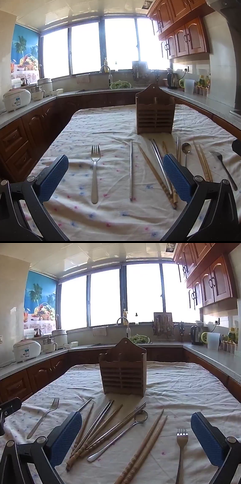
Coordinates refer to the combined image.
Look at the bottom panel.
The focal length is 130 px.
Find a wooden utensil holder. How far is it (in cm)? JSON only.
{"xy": [123, 375], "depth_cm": 40.8}
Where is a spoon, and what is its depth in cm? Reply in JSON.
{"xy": [121, 435], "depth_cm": 25.0}
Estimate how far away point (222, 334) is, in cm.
129.8
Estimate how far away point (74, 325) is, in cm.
214.2
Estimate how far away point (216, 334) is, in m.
0.946
